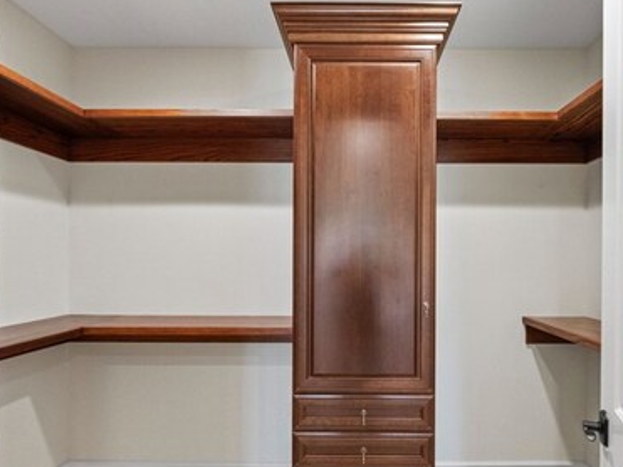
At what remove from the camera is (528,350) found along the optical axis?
8.79ft

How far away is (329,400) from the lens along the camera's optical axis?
6.60ft

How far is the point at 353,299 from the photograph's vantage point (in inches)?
78.5

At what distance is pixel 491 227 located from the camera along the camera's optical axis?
272cm

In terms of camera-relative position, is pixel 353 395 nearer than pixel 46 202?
Yes

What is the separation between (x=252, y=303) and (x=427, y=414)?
1174 millimetres

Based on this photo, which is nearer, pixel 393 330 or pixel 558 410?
pixel 393 330

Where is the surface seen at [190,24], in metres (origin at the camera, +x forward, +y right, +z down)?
(2.62, -0.57, -1.00)

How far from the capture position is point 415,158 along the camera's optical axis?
198 cm

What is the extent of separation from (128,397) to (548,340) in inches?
88.1

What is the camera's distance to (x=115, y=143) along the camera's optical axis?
2.85 metres

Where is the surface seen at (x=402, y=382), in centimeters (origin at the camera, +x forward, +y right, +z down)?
(199, 36, 58)

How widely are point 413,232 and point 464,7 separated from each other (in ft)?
3.68

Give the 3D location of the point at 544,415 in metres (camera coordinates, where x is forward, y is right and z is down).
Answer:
(2.66, 1.25, 0.97)

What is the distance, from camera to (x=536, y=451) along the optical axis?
8.69 ft

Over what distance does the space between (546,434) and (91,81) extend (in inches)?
121

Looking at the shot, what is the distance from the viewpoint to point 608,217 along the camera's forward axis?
1048mm

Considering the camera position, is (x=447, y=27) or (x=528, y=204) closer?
(x=447, y=27)

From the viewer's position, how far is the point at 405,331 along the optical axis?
78.1 inches

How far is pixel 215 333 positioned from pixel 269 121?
1.00 meters

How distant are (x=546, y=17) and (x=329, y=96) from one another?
1.18 metres
